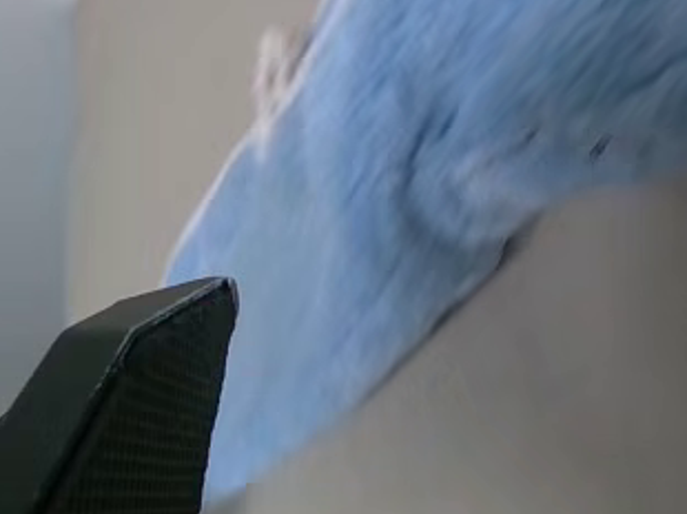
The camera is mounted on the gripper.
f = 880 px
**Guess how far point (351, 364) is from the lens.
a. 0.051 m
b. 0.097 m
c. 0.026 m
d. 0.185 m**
d

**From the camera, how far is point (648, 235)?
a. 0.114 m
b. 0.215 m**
a

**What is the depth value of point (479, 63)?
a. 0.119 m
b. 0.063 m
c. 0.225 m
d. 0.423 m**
a

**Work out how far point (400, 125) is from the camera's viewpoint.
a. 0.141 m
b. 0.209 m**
a

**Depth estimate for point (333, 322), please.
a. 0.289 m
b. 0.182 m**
b

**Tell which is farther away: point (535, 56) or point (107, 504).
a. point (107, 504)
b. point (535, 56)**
b

